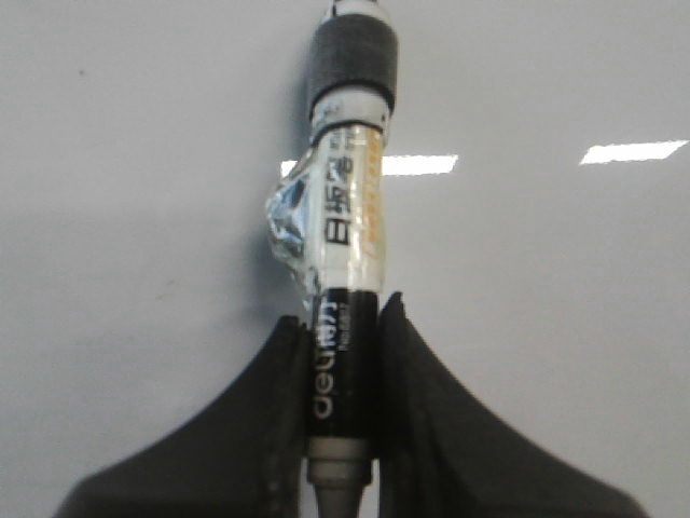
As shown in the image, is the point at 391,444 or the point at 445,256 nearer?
the point at 391,444

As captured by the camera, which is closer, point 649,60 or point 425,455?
point 425,455

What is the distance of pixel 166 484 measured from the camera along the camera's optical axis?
0.188 feet

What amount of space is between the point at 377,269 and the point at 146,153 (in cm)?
7.1

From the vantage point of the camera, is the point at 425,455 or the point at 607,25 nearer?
the point at 425,455

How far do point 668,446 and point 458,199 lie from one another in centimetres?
10.7

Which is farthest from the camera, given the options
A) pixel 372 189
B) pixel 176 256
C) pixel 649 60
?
pixel 649 60

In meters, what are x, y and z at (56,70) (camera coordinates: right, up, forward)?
(-0.075, 0.042, 0.138)

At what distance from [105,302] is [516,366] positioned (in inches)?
4.71

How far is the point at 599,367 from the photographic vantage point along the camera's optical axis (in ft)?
0.544

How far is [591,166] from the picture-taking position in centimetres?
16.3

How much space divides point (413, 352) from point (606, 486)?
41mm

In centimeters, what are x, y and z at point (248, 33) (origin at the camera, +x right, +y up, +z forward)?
(-2.7, 5.5, 14.5)

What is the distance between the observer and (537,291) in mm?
161

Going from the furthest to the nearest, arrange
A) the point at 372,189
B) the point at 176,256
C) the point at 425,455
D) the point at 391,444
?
the point at 176,256
the point at 372,189
the point at 391,444
the point at 425,455

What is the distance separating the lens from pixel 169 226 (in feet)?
0.471

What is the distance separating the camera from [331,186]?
0.395 ft

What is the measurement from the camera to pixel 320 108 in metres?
0.129

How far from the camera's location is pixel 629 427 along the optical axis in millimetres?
168

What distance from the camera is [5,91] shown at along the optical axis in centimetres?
13.6

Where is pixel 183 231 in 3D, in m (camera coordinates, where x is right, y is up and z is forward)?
(-0.044, 0.001, 0.144)

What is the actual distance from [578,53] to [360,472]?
0.439ft

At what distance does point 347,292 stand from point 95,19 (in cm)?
9.8
